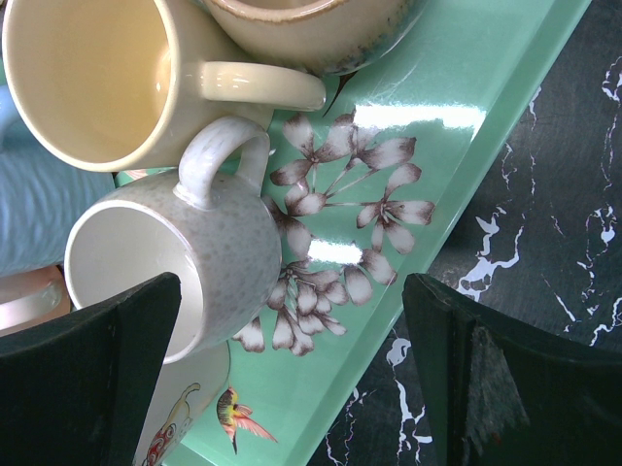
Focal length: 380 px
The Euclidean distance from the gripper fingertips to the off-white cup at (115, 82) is 14.5 centimeters.
